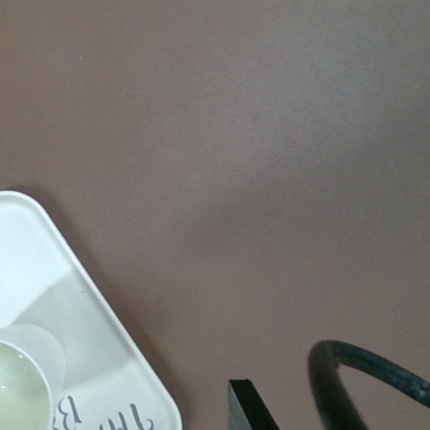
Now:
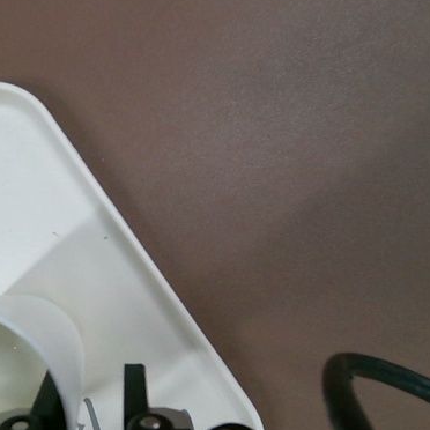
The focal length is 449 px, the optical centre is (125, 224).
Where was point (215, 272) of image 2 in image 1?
[149, 310]
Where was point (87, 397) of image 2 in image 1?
[69, 394]
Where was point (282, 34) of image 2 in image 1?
[192, 156]
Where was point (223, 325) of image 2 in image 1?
[155, 345]
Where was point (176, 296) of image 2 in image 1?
[123, 327]
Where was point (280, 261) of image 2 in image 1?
[190, 304]
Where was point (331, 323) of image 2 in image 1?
[223, 343]
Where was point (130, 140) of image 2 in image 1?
[94, 225]
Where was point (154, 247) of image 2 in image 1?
[110, 295]
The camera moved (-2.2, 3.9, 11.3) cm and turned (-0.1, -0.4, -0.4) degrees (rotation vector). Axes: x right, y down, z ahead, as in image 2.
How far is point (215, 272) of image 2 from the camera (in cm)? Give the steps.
Match in image 1: (149, 310)
Lens distortion: small
With the camera's turn undone = (149, 310) rotated by (0.1, 0.4, 0.4) degrees = (152, 309)
Shift in x = 152 − 215 = -63 px
Pixels from centre = 152 − 125 = 27 px
Depth = (focal length × move right − pixels from centre × move ahead) ÷ shift = (449 × (-2.2) − 27 × 11.3) ÷ (-63) = (-987.8 − 305.1) ÷ (-63) = -1292.9 ÷ (-63) = 20.5 cm
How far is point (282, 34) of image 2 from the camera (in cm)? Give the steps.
Match in image 1: (192, 156)
Lens distortion: small
With the camera's turn undone = (192, 156) rotated by (0.1, 0.4, 0.4) degrees = (196, 156)
Shift in y = 156 − 34 = 122 px
Pixels from centre = 156 − 224 = -68 px
Depth = (focal length × move down − pixels from centre × move ahead) ÷ shift = (449 × 3.9 − (-68) × 11.3) ÷ 122 = (1751.1 − (-768.4)) ÷ 122 = 2519.5 ÷ 122 = 20.7 cm
